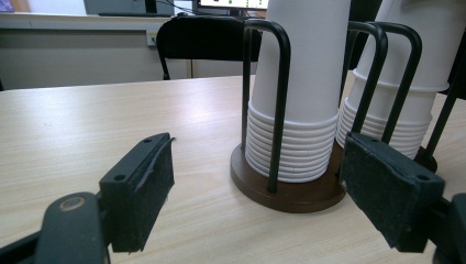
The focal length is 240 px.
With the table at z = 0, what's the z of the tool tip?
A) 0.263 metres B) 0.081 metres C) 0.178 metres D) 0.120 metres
B) 0.081 metres
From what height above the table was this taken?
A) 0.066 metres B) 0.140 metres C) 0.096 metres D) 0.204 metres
B) 0.140 metres
